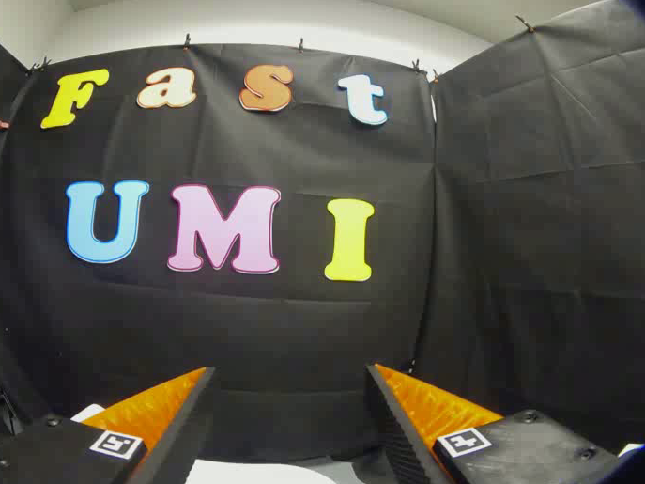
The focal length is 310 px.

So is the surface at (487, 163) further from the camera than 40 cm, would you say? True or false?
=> True.
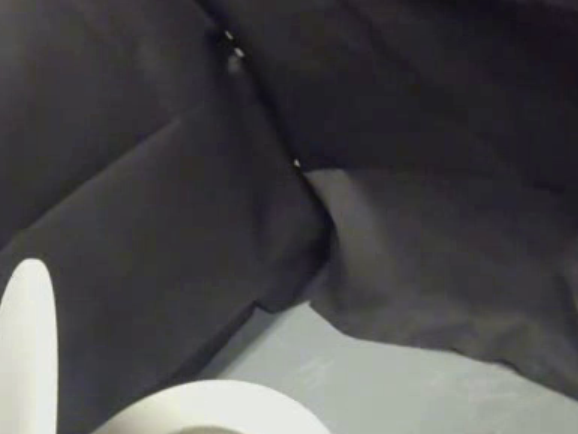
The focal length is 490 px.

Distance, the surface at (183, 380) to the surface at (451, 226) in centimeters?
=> roughly 64.2 cm
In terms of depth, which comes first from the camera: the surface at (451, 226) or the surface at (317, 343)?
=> The surface at (451, 226).
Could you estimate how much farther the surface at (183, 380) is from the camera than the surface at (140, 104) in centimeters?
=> About 20.3 cm.
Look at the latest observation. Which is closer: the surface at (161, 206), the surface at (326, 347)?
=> The surface at (161, 206), I think.
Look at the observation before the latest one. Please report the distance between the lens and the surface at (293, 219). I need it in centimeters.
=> It's roughly 98.1 cm from the lens.
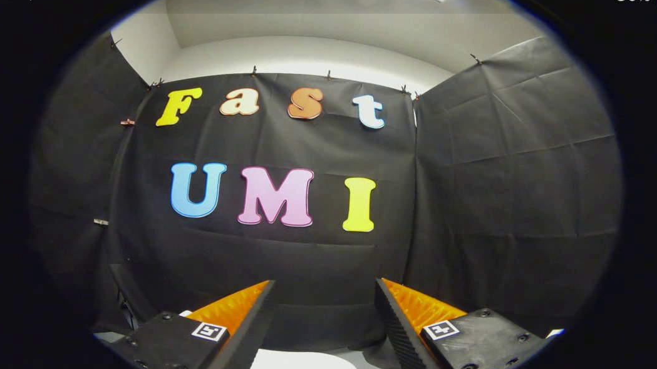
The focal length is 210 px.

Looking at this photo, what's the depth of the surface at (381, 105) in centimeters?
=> Roughly 117.3 cm from the viewpoint.
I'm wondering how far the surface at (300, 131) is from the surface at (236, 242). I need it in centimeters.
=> Approximately 72.3 cm.
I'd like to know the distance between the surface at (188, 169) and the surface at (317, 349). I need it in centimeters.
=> Roughly 131.8 cm.
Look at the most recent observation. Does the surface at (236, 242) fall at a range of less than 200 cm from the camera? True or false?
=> True.
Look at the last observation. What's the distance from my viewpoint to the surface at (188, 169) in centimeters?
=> 87.9 cm or so.
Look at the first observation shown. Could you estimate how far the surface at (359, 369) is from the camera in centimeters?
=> Roughly 98.3 cm.
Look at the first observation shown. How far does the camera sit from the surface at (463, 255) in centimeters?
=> Looks like 96.4 cm.
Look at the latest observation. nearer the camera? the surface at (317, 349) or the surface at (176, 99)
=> The nearer one is the surface at (317, 349).
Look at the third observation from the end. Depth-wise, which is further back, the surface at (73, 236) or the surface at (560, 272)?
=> The surface at (73, 236) is further.
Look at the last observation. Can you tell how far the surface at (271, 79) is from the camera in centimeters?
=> Roughly 114.1 cm from the viewpoint.
